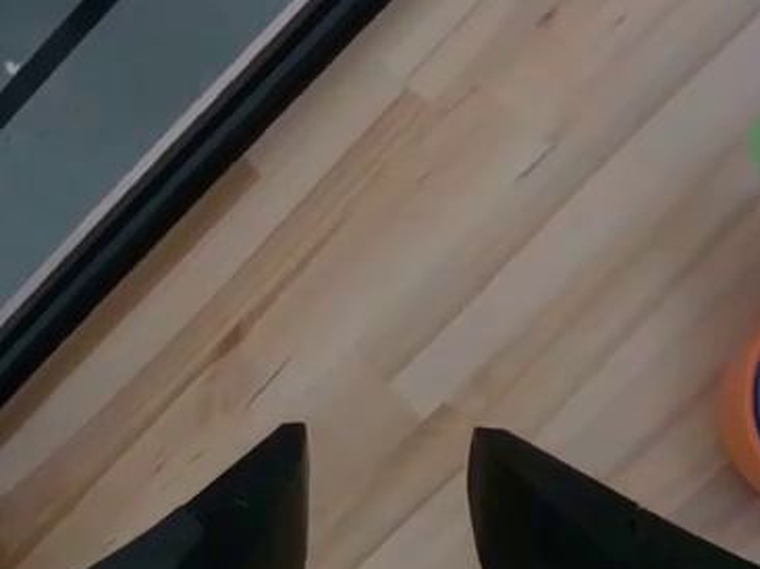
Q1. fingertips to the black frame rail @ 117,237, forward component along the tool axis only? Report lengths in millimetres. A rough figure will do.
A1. 222 mm.

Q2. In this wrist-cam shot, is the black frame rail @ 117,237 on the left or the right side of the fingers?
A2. Left.

